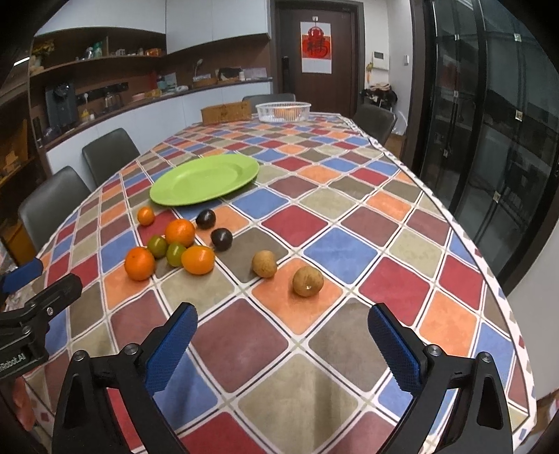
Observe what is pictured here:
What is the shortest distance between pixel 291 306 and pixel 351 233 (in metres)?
0.13

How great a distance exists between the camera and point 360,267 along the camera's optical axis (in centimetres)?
22.5

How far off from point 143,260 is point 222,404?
6.67 inches

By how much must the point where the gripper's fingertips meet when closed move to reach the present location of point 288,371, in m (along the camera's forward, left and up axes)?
(0.017, -0.003, -0.065)

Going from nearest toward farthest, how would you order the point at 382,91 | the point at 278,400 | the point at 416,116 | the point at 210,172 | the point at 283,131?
the point at 278,400
the point at 210,172
the point at 283,131
the point at 416,116
the point at 382,91

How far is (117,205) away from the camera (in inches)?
14.49

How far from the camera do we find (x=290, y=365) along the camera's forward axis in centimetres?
15.0

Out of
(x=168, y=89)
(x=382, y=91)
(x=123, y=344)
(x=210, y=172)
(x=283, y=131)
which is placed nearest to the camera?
(x=123, y=344)

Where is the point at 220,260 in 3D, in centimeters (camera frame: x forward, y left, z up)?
(23.9, 7.2, -2.2)

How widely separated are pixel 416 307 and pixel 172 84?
9.017 ft

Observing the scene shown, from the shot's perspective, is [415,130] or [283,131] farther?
[415,130]

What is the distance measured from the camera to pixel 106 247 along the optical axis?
10.40 inches

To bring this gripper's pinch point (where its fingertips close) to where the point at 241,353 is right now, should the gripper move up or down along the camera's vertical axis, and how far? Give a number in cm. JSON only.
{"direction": "down", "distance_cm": 5.6}

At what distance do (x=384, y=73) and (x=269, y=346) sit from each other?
8.569 feet

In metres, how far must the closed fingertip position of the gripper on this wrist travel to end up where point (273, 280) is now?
0.09

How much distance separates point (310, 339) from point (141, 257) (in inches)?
7.72

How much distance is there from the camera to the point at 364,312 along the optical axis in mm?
183

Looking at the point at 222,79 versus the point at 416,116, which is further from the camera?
the point at 222,79

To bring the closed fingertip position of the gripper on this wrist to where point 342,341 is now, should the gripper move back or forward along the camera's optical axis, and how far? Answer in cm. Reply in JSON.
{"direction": "forward", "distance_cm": 3.4}

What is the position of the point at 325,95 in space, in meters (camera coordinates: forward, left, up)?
(2.014, -0.489, 1.658)

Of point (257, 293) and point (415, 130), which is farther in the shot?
point (415, 130)

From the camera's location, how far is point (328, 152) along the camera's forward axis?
1.675 feet

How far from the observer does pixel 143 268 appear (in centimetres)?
20.2

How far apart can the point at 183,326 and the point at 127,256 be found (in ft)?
0.57

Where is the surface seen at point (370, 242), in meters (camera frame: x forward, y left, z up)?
(0.255, -0.109, -0.002)

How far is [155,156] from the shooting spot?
2.033 ft

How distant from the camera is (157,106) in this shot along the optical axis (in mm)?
1285
